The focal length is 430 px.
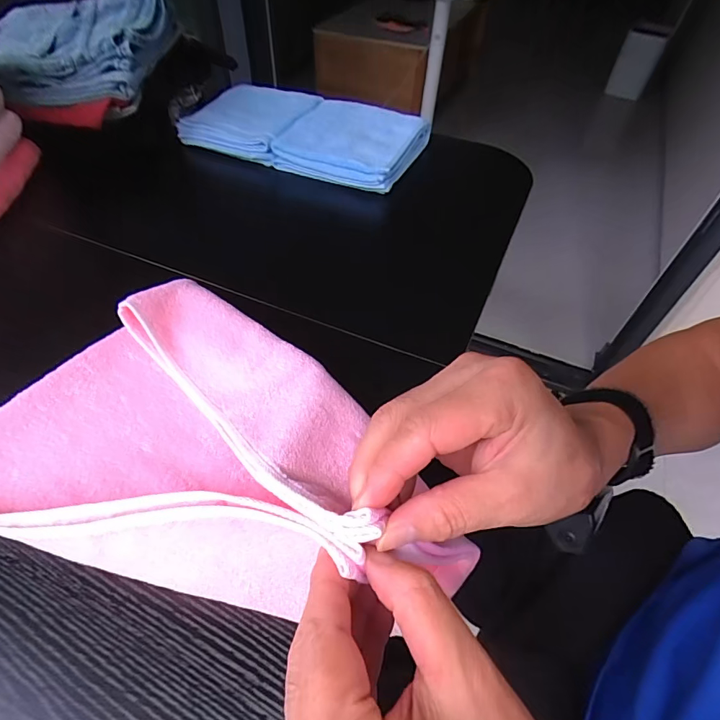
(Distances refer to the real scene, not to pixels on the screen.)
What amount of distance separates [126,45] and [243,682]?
0.67 meters

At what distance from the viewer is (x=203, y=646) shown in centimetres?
24.9

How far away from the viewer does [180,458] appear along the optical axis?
1.035ft

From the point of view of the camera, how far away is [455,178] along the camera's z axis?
0.66 m

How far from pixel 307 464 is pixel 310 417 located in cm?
3.8

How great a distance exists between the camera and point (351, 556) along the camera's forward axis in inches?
7.30

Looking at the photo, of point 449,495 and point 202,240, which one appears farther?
point 202,240

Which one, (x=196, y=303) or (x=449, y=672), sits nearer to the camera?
(x=449, y=672)

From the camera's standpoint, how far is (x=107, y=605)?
0.26 metres

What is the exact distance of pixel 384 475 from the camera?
7.34 inches

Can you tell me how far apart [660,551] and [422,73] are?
2.11 m

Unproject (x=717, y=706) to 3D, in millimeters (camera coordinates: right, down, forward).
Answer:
(210, 204, 258)

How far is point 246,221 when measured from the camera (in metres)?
0.75

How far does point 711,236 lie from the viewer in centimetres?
92.7

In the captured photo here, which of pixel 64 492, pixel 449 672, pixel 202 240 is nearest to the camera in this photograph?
pixel 449 672

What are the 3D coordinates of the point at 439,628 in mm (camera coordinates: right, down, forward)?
(29, 99, 159)

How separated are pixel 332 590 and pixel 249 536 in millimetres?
77

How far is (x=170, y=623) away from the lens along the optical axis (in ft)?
0.84

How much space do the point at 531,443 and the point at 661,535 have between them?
0.36m

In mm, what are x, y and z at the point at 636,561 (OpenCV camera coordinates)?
(269, 197, 427)

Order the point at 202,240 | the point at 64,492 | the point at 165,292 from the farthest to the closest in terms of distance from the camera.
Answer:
the point at 202,240 > the point at 165,292 > the point at 64,492

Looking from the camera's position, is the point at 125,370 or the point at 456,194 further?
the point at 456,194

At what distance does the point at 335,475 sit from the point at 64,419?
0.23 m
